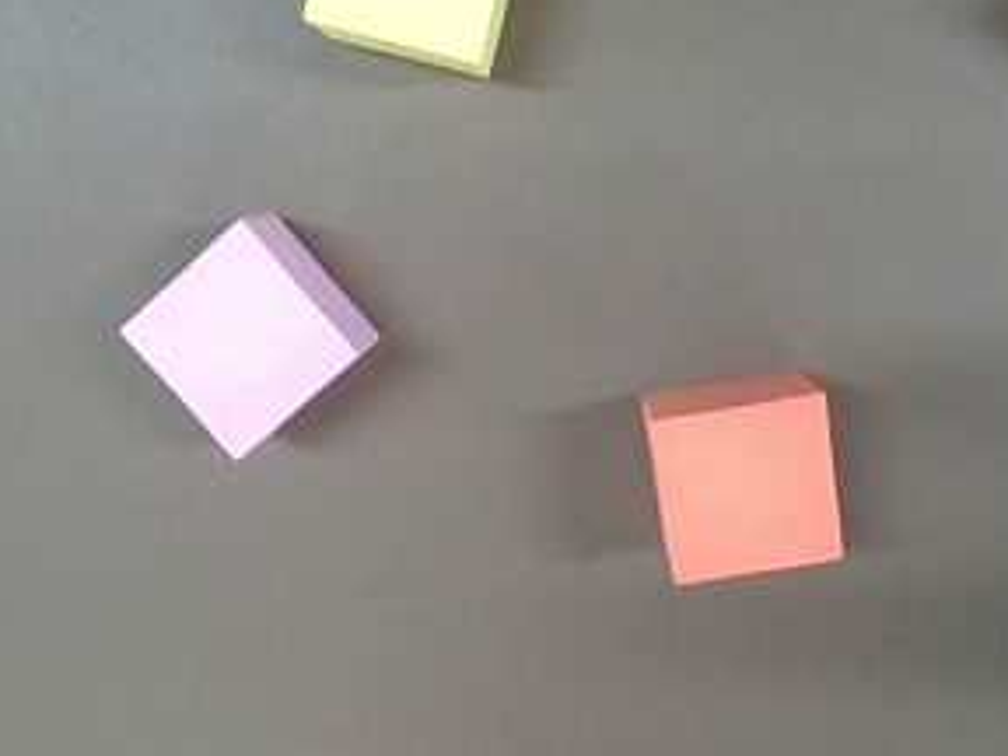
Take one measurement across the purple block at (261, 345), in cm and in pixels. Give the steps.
Real size ≈ 6.1 cm
Edge pixels: (190, 265), (309, 398)
Size in the image = √((309 − 190)² + (398 − 265)²) = 178 px
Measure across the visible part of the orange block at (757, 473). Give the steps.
Real size ≈ 6.0 cm
Edge pixels: (659, 489), (832, 462)
Size in the image = √((832 − 659)² + (489 − 462)²) = 175 px
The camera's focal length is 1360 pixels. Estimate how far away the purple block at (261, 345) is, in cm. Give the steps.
Distance from the camera = focal length × real size ÷ size in the image = 1360 × 6.1 ÷ 178 = 46.6 cm
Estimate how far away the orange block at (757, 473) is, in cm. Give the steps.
Distance from the camera = focal length × real size ÷ size in the image = 1360 × 6.0 ÷ 175 = 46.6 cm
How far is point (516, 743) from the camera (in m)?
0.566
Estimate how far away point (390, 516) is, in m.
0.546
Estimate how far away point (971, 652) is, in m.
0.548
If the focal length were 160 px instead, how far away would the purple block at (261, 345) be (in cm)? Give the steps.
Distance from the camera = focal length × real size ÷ size in the image = 160 × 6.1 ÷ 178 = 5.5 cm
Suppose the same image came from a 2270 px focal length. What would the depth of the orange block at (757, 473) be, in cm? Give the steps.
Distance from the camera = focal length × real size ÷ size in the image = 2270 × 6.0 ÷ 175 = 77.8 cm
